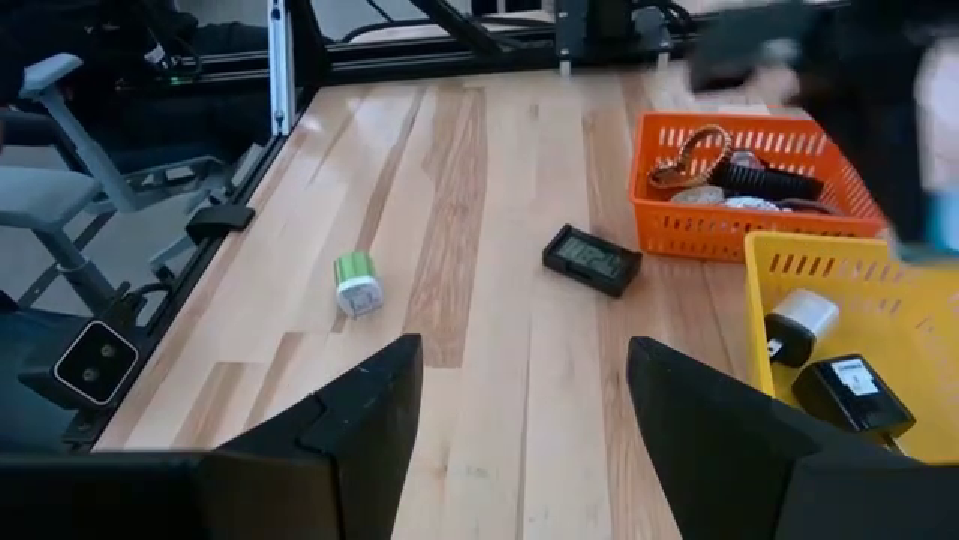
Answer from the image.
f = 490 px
> What are the components, in inches, of the vector that starts at the fingertips and ends at the small black clock? Use camera axes x right, y down, z forward.
(2.4, -1.2, 9.5)
> hey, could you tell me where the black adapter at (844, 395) is compared to the gripper's fingertips? i'd like x, y, z in inches, with the camera's axes being x right, y down, z forward.
(6.6, 1.6, 5.0)
